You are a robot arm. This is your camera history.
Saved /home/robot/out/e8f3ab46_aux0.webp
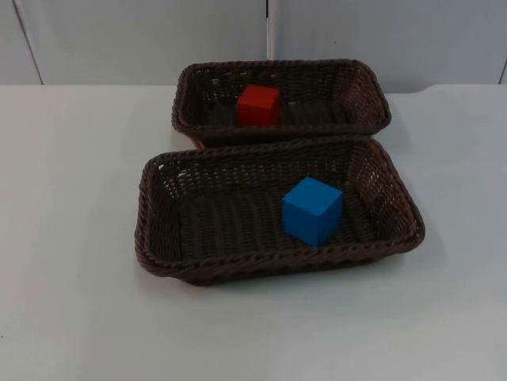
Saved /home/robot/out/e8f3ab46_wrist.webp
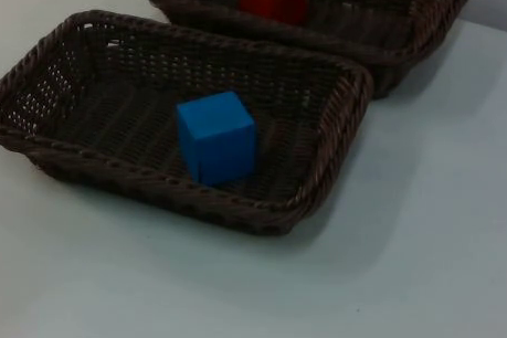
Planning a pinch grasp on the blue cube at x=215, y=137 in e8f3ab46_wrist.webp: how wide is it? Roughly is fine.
~64 millimetres
